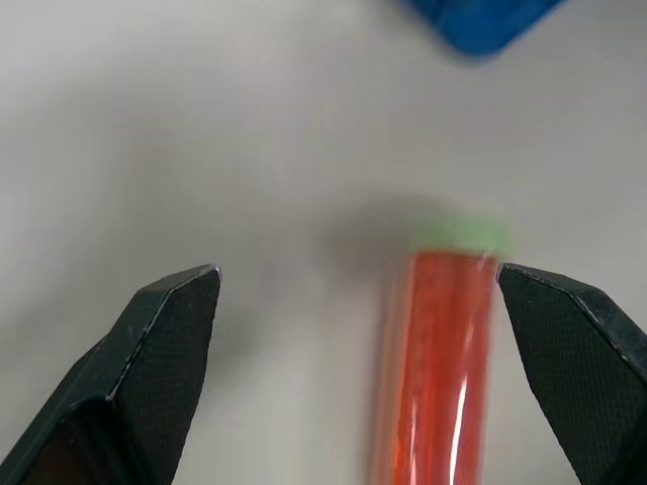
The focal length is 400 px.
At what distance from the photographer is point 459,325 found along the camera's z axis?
129 millimetres

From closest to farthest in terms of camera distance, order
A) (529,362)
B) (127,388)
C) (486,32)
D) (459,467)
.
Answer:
(127,388) → (529,362) → (459,467) → (486,32)

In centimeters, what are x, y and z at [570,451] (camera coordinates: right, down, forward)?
(4.6, 3.8, 7.3)

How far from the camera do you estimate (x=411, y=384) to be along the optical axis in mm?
133

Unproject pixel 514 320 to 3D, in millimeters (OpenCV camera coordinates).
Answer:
(45, 18, 94)

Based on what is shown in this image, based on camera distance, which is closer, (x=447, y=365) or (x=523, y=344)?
(x=523, y=344)

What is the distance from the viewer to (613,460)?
6.2 cm

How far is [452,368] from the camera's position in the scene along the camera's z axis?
128 millimetres

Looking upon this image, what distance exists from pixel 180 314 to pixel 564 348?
0.236ft

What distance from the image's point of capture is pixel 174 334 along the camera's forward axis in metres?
0.072

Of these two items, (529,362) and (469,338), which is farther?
(469,338)

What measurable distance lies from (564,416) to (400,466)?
2.95 inches

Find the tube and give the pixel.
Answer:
[437, 365]

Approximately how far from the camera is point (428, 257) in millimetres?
136

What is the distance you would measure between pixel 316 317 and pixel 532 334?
79mm

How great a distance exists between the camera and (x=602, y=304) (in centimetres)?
7.0

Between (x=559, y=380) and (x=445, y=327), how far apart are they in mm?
55

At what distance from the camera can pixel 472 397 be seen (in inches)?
4.99
